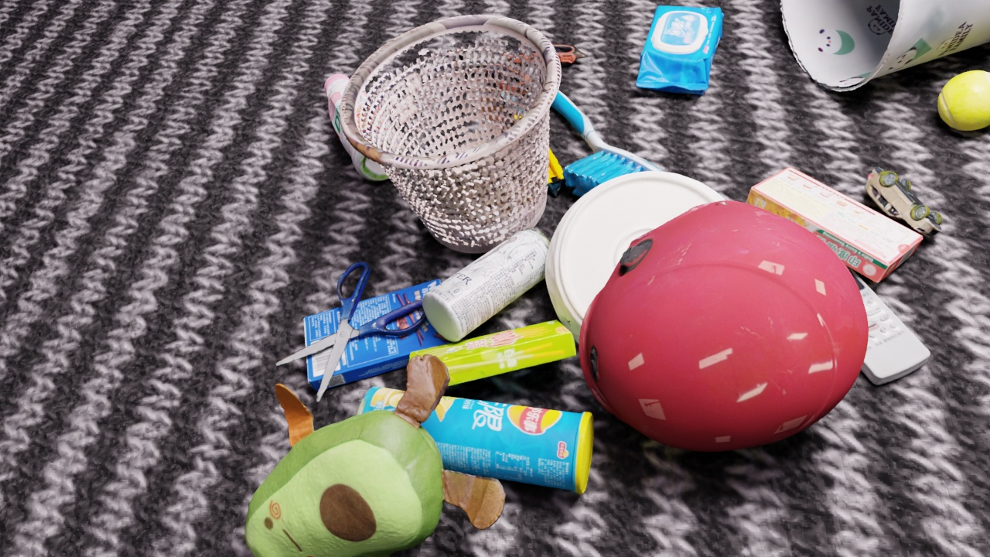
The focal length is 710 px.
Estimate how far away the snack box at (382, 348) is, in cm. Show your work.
Opposite edges: (307, 381), (446, 341)
True size ≈ 15.5 cm
Size in the image = sqrt((446 - 307)^2 + (381 - 341)^2) = 145 px
Depth = focal length * true size / size in the image = 710 * 15.5 / 145 = 75.9 cm
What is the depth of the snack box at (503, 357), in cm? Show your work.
Opposite edges: (411, 358), (561, 323)
True size ≈ 15.0 cm
Size in the image = sqrt((561 - 411)^2 + (358 - 323)^2) = 154 px
Depth = focal length * true size / size in the image = 710 * 15.0 / 154 = 69.2 cm
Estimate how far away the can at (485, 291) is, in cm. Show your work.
Opposite edges: (428, 321), (548, 241)
True size ≈ 15.1 cm
Size in the image = sqrt((548 - 428)^2 + (321 - 241)^2) = 144 px
Depth = focal length * true size / size in the image = 710 * 15.1 / 144 = 74.5 cm
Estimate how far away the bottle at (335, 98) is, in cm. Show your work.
Opposite edges: (331, 74), (373, 181)
True size ≈ 15.3 cm
Size in the image = sqrt((373 - 331)^2 + (181 - 74)^2) = 115 px
Depth = focal length * true size / size in the image = 710 * 15.3 / 115 = 94.5 cm
